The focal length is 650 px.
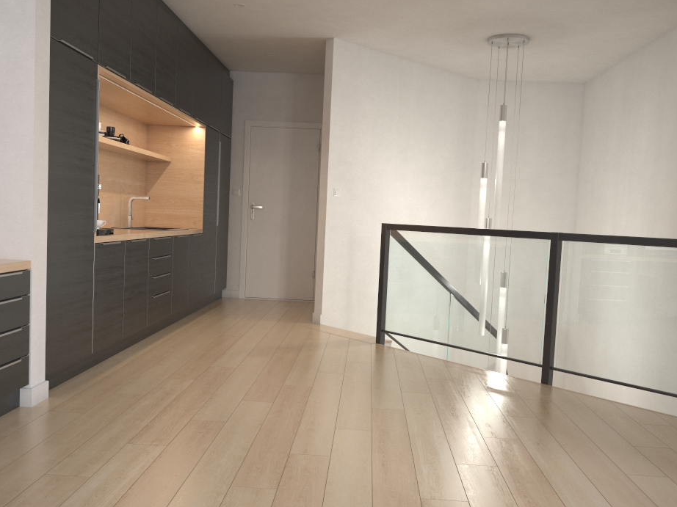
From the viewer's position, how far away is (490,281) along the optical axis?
4.62 metres

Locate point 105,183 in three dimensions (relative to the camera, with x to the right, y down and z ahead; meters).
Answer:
(-2.00, -0.61, 5.61)

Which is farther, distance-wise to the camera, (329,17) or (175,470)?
(329,17)

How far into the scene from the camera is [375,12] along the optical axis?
5.30 metres

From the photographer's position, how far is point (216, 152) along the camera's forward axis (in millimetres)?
7053

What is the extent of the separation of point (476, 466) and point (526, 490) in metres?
0.27

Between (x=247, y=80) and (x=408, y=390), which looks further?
(x=247, y=80)

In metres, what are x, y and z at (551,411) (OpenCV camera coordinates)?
(1.19, 0.89, 3.65)

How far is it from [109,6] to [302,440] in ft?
9.64

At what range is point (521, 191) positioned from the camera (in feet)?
25.1

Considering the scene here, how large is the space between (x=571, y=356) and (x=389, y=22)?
3139 mm

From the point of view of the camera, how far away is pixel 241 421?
3234 mm

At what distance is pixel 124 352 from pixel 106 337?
396 mm

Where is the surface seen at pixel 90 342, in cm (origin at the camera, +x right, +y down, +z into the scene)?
(-154, 55, 403)

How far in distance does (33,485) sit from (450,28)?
477 cm

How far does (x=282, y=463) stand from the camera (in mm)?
2713

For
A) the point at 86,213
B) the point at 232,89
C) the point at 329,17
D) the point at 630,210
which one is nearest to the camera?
the point at 86,213

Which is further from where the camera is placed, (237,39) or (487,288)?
(237,39)

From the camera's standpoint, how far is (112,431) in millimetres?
3001

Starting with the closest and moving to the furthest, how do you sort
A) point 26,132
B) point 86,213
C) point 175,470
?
point 175,470 → point 26,132 → point 86,213

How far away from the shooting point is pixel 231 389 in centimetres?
380

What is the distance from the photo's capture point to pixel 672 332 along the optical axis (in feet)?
12.2

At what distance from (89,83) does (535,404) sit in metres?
3.23
